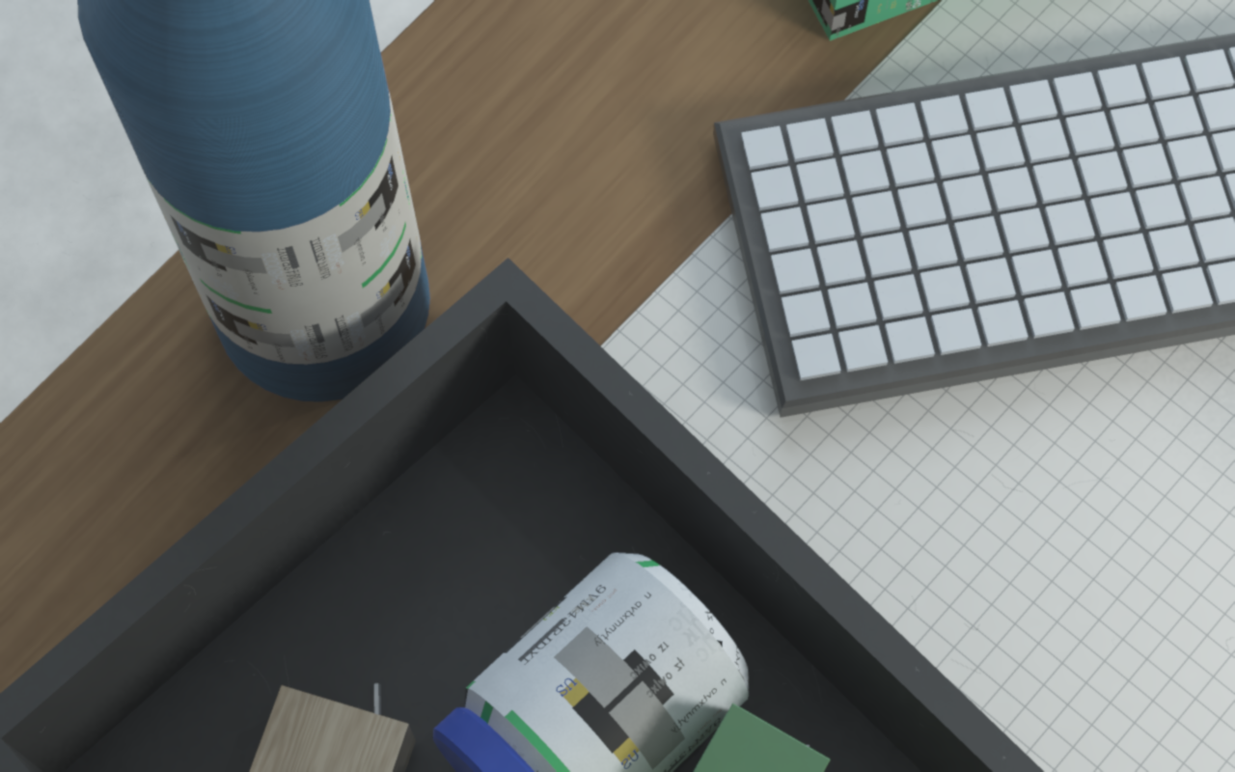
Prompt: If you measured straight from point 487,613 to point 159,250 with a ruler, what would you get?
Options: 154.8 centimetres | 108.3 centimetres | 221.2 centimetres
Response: 108.3 centimetres

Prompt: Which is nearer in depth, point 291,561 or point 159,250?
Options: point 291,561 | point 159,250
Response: point 291,561

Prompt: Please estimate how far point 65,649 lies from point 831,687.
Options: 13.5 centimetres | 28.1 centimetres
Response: 28.1 centimetres

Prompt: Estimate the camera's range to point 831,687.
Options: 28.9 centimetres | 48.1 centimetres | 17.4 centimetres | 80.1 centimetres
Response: 80.1 centimetres

